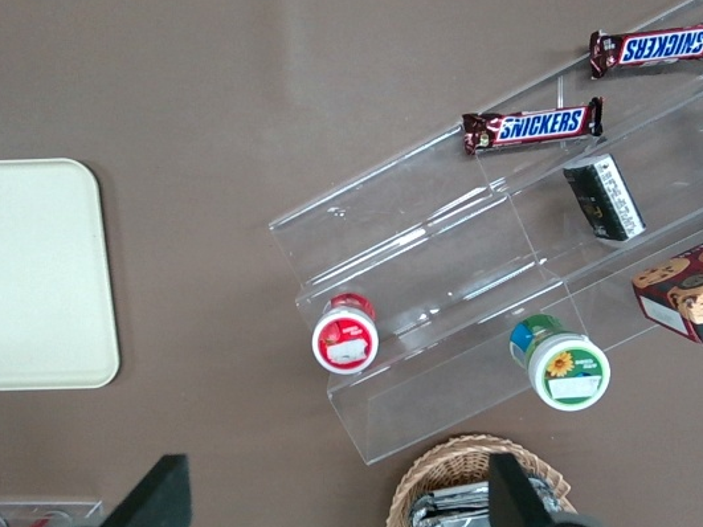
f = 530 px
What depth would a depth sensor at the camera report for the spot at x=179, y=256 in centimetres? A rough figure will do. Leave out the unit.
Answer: 59
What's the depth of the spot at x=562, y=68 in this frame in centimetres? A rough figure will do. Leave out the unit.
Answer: 53
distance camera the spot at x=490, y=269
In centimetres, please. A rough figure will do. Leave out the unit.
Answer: 57
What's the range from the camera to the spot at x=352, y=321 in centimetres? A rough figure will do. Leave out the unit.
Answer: 40
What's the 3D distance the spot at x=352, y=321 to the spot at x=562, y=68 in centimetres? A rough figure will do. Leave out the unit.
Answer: 35
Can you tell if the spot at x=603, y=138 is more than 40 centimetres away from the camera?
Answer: Yes
